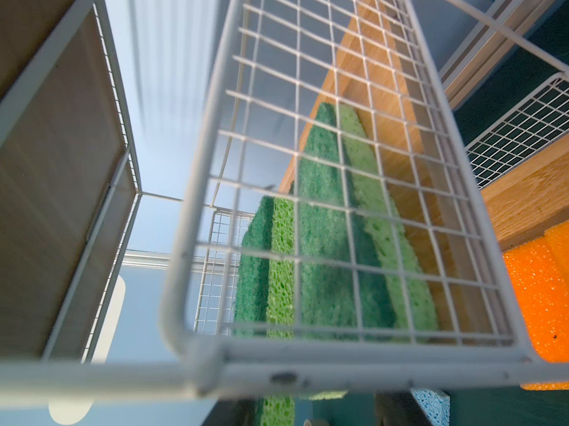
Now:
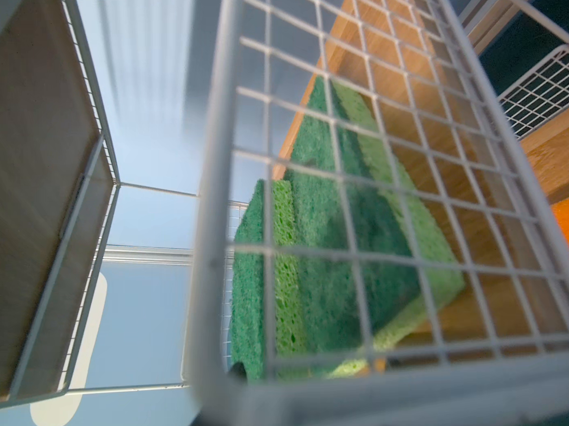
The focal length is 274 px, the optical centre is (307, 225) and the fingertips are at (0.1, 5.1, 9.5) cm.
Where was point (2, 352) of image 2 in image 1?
[32, 338]
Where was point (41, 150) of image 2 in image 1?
[75, 164]
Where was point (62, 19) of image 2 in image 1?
[100, 52]
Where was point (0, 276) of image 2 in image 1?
[34, 272]
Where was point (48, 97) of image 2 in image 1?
[84, 118]
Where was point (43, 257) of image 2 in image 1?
[71, 257]
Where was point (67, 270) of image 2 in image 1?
[91, 270]
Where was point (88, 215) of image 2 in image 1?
[112, 221]
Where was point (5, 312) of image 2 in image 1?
[37, 303]
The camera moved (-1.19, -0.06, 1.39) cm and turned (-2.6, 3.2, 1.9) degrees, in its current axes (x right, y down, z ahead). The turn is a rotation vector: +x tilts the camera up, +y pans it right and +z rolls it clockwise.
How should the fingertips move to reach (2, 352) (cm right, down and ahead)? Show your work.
In image 1: (32, 338)
Lens distortion: small
Corrected for the turn = (32, 338) rotated by (2.6, -3.2, -1.9) degrees = (9, 340)
Parallax in y = 340 - 352 = -12 px
Pixels from centre = 340 - 225 = 115 px
Depth = (focal length * move down - pixels from centre * move ahead) / parallax = (274 * (-0.06) - 115 * 1.39) / (-12) = (-16.44 - 159.85) / (-12) = -176.29 / (-12) = 14.7 cm
Right of the camera ~ -16.4 cm
Down from the camera ~ 6.4 cm
From the fingertips = (right, down, depth) - fingertips = (-16.4, 6.4, 14.7) - (0.1, 5.1, 9.5) = (-16.5, 1.3, 5.2) cm
Would the fingertips close on that exact spot? no
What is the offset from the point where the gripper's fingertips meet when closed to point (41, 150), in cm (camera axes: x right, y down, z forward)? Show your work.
In image 1: (75, 164)
Lens distortion: small
Corrected for the turn = (75, 164) rotated by (2.6, -3.2, -1.9) degrees = (42, 156)
Parallax in y = 156 - 150 = 6 px, too small to triangulate
Estimated depth ~ 16.4 cm
Right of the camera ~ -16.0 cm
Down from the camera ~ -4.2 cm
From the fingertips = (right, down, depth) - fingertips = (-16.0, -4.2, 16.4) - (0.1, 5.1, 9.5) = (-16.1, -9.3, 6.9) cm
Would the fingertips close on that exact spot? no
